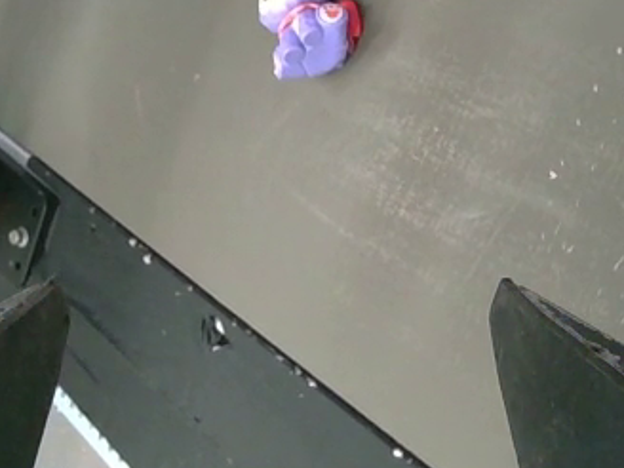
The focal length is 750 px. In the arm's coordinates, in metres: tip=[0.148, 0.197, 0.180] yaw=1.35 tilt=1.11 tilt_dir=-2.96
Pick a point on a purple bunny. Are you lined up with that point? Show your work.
Purple bunny: pixel (316, 31)
Where the gripper would land if lowered straight down: (566, 286)
Offset right in the picture ≈ -0.092 m
Offset up in the picture ≈ 0.109 m
Picture right, in the arm's axes = (cos(yaw), sin(yaw)) = (cos(1.35), sin(1.35)) = (0.219, 0.976)
Picture up, in the arm's axes = (-sin(yaw), cos(yaw)) = (-0.976, 0.219)
Move = offset right × picture right + offset up × picture up = -0.092 × (0.219, 0.976) + 0.109 × (-0.976, 0.219) = (-0.127, -0.066) m
Goal = tip + move = (0.148, 0.197) + (-0.127, -0.066) = (0.021, 0.131) m
Distance to move = √((-0.127)² + (-0.066)²) = 0.143 m
Lined up (within 0.02 m)? 0.143 ≥ 0.02, so no
